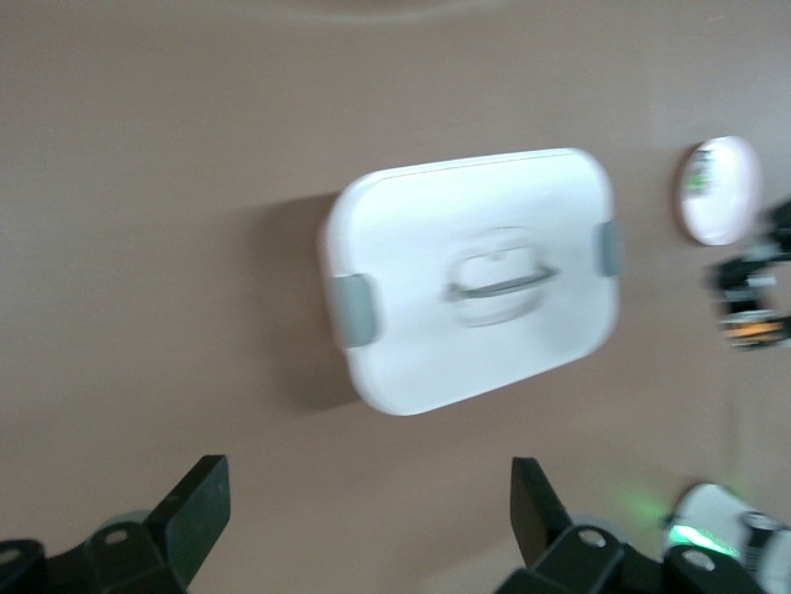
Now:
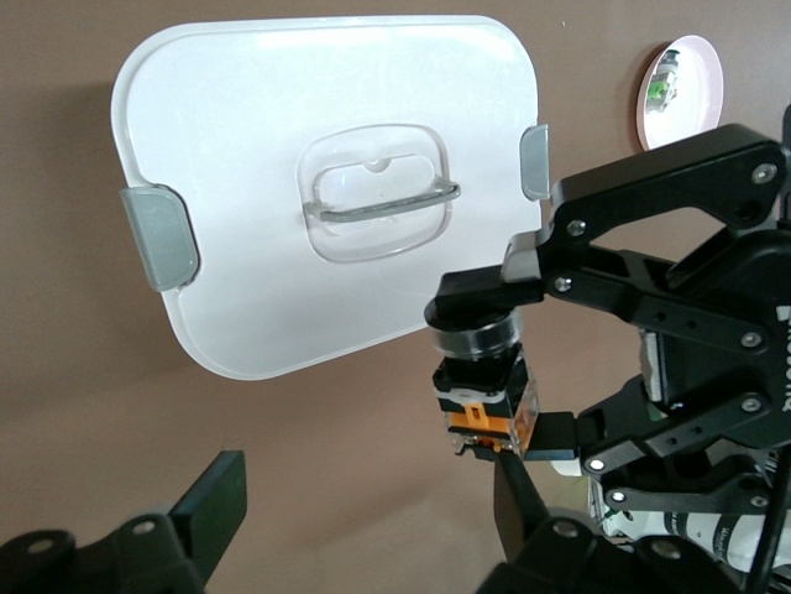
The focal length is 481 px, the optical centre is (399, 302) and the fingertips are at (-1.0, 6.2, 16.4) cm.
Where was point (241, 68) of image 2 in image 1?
[416, 195]
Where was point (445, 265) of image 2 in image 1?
[543, 328]
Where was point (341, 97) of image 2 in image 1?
[475, 210]
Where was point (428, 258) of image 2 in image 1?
[531, 322]
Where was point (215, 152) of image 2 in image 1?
[397, 251]
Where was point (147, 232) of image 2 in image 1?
[353, 305]
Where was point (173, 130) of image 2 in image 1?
[374, 237]
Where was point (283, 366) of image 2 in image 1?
[429, 404]
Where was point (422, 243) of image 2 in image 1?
[527, 311]
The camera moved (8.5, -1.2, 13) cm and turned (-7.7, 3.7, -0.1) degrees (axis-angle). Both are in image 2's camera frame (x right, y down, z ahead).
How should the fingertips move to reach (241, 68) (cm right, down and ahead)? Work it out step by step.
In image 1: (416, 195)
Lens distortion: small
With the camera's turn undone = (416, 195) rotated by (7.7, -3.7, 0.1) degrees = (385, 125)
Shift in x = 385 - 241 = 144 px
Pixels from centre = 385 - 399 = -14 px
Depth = (focal length * move right - pixels from centre * move ahead) / shift = (481 * 8.5 - (-14) * 13) / 144 = (4088.5 - (-182)) / 144 = 4270.5 / 144 = 29.7 cm
Right of the camera ≈ -9.9 cm
Down from the camera ≈ -14.6 cm
From the fingertips = (right, down, depth) - fingertips = (-9.9, -14.6, 29.7) - (-1.0, 6.2, 16.4) = (-8.9, -20.8, 13.3) cm
Between the fingers? no
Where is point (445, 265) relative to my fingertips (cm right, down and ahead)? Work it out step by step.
In image 1: (543, 328)
Lens distortion: small
With the camera's turn undone = (543, 328) rotated by (7.7, -3.7, 0.1) degrees = (510, 264)
Shift in x = 510 - 445 = 65 px
Pixels from centre = 510 - 399 = 111 px
Depth = (focal length * move right - pixels from centre * move ahead) / shift = (481 * 8.5 - 111 * 13) / 65 = (4088.5 - 1443) / 65 = 2645.5 / 65 = 40.7 cm
Right of the camera = (x - centre x) * depth / focal length = (445 - 399) * 40.7 / 481 = 3.9 cm
Down from the camera = (y - centre y) * depth / focal length = (265 - 302) * 40.7 / 481 = -3.1 cm
From the fingertips = (right, down, depth) - fingertips = (3.9, -3.1, 40.7) - (-1.0, 6.2, 16.4) = (4.9, -9.3, 24.3) cm
Between the fingers? no
